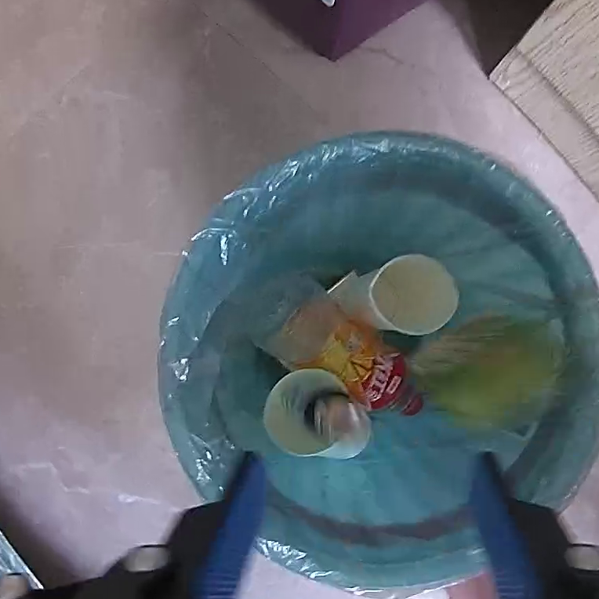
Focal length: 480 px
Q1. To make the paper cup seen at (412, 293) bump the bottle seen at (298, 321) by a sideways shove, should the shove go rightward or leftward, as the camera sees it?
A1. Leftward

Q2. In a horizontally flipped copy of this photo, which side of the bottle seen at (298, 321) would the paper cup be on: left or right?
A2. Left

